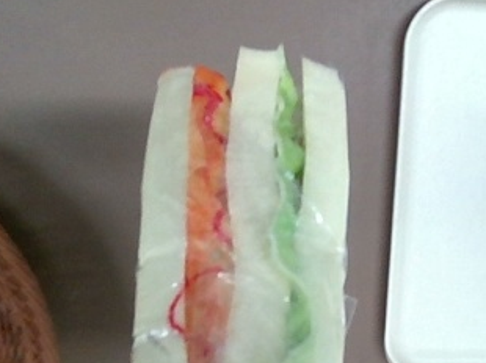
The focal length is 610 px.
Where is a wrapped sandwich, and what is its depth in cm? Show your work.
Pixel: (243, 304)
Edge pixels: (135, 309), (346, 323)
Size in the image = √((346 − 135)² + (323 − 309)²) = 211 px
Real size ≈ 4.0 cm
Depth = focal length × real size / size in the image = 610 × 4.0 / 211 = 11.6 cm
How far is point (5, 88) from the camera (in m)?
0.379
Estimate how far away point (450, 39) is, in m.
0.388
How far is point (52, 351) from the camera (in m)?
0.365
